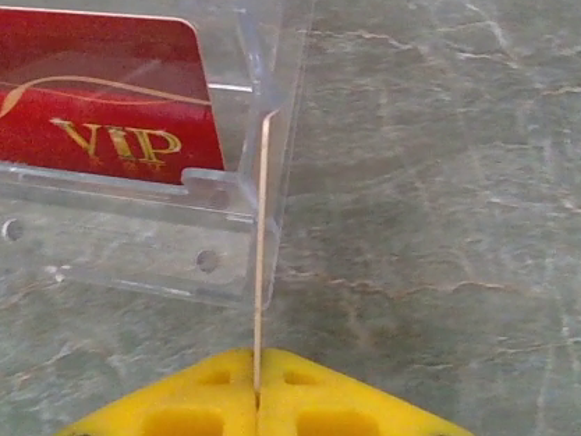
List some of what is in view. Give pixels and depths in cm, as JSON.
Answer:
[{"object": "red card", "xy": [20, 87], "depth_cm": 10.6}]

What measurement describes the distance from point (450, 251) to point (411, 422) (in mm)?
85

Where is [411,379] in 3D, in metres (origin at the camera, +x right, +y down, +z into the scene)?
(0.032, 0.042, 0.148)

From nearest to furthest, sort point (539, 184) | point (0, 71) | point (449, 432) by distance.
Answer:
point (449, 432), point (0, 71), point (539, 184)

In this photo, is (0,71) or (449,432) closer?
(449,432)

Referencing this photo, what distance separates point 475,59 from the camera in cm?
15.1

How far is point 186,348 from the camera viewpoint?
156 millimetres

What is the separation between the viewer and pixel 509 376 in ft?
0.478

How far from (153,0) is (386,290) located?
0.110 metres

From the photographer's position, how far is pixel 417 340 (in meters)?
0.149

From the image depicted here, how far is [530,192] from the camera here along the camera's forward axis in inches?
5.80

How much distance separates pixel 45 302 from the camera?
6.36 inches

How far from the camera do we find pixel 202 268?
0.513 ft

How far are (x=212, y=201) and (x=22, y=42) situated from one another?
0.072m

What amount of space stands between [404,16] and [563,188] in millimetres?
64

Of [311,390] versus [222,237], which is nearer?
[311,390]

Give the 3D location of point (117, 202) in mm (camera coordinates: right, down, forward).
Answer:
(-52, -5, 160)

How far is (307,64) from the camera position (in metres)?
0.156
